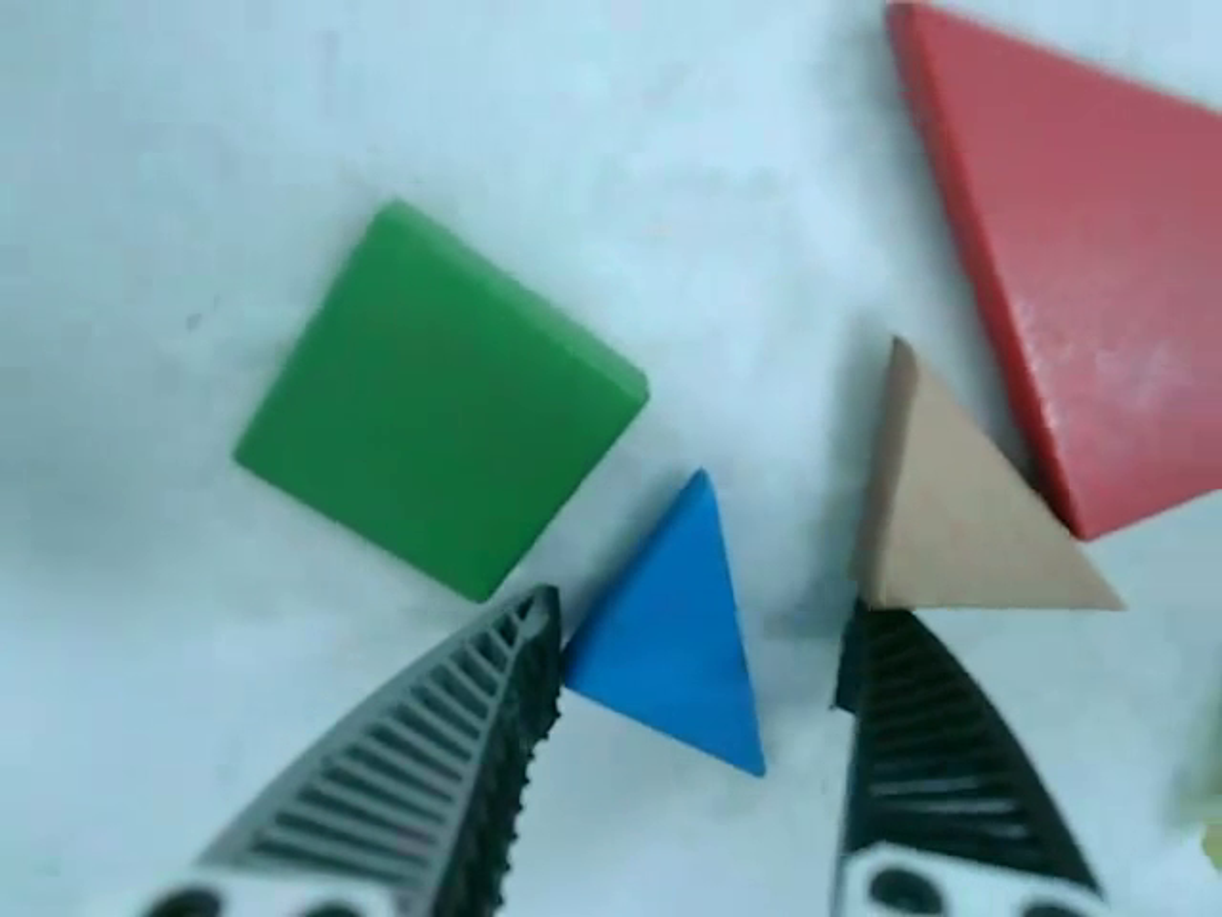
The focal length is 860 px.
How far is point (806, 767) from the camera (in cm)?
13.8
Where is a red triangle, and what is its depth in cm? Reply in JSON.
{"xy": [1089, 285], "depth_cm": 10.1}
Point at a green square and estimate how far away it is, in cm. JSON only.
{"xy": [440, 400], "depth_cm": 10.4}
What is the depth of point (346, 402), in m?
0.104
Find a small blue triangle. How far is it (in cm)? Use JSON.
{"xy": [667, 629], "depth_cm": 11.8}
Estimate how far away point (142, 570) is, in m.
0.123
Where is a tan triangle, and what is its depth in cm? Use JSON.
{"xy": [957, 516], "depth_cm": 11.0}
